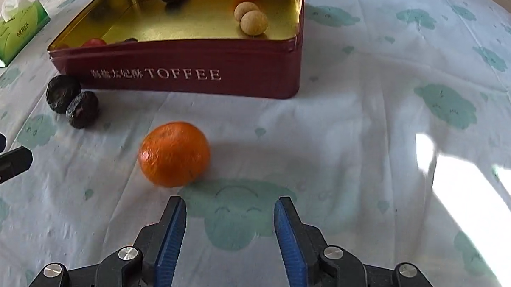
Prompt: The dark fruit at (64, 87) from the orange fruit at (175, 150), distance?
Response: 15.1 centimeters

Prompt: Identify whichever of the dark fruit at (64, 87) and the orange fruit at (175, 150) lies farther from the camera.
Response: The dark fruit is further.

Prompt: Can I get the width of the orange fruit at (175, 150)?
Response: It measures about 4.1 centimeters.

